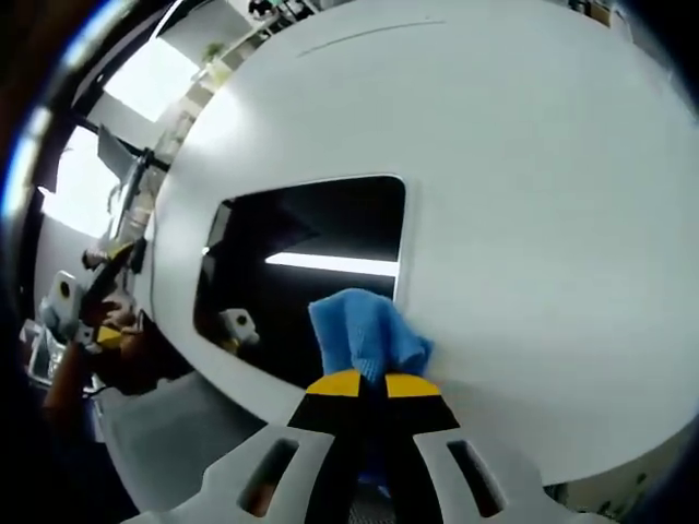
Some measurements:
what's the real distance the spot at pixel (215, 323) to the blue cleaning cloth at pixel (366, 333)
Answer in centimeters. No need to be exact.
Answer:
roughly 18 centimeters
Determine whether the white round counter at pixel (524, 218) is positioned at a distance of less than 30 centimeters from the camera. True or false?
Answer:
true
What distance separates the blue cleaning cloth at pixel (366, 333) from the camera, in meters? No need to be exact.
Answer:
Around 0.11 meters.
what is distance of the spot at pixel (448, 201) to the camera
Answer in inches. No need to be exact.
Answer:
Its depth is about 5 inches.
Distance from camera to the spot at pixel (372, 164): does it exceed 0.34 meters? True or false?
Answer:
false
